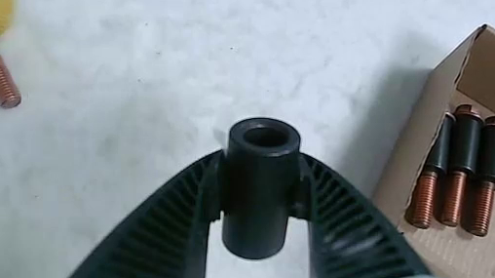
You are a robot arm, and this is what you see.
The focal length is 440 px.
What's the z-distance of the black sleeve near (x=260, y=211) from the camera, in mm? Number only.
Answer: 126
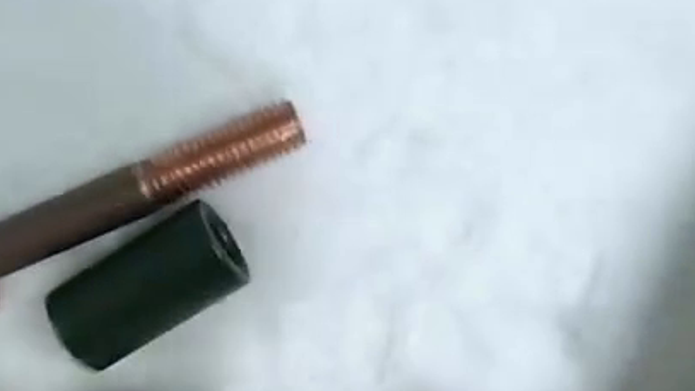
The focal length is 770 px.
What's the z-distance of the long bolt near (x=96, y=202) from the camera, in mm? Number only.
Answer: 136
